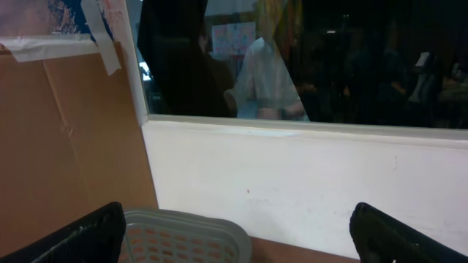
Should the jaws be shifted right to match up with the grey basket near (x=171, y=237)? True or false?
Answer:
False.
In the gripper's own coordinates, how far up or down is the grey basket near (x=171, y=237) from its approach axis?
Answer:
0.313 m down in the tool frame.
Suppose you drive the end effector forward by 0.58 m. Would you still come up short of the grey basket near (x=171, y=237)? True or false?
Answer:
False.
